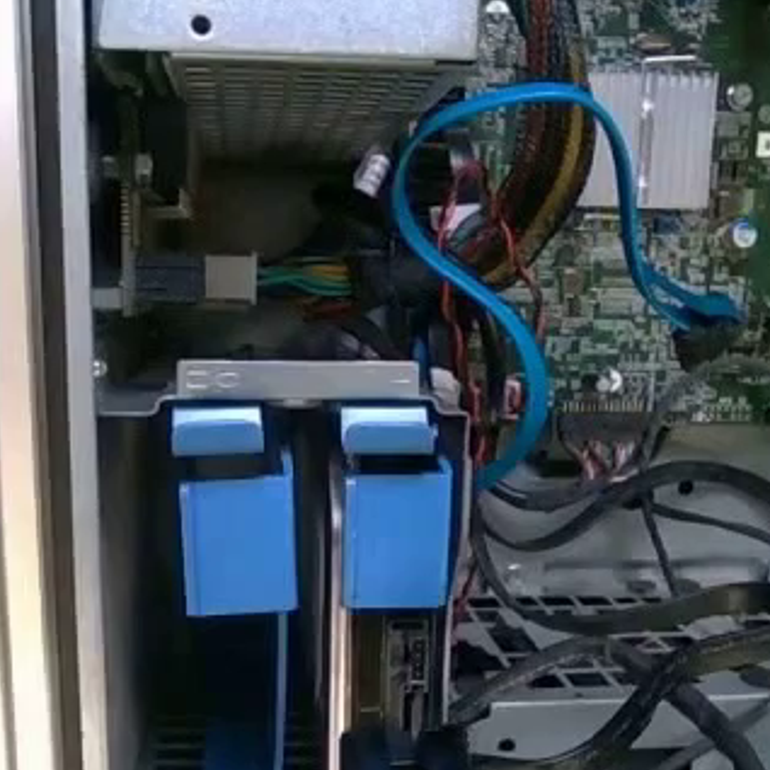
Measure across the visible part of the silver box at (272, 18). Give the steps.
Real size ≈ 6.1 cm
Endpoints: (95, 18), (478, 18)
Apparent size = 478 - 95 = 383 px
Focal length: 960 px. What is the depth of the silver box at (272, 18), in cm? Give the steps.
Depth = focal length · real size / apparent size = 960 · 6.1 / 383 = 15.3 cm
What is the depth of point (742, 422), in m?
0.329
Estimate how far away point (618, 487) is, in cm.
31.9
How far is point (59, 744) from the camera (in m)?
0.342
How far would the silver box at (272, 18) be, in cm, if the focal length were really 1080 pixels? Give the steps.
Depth = focal length · real size / apparent size = 1080 · 6.1 / 383 = 17.2 cm
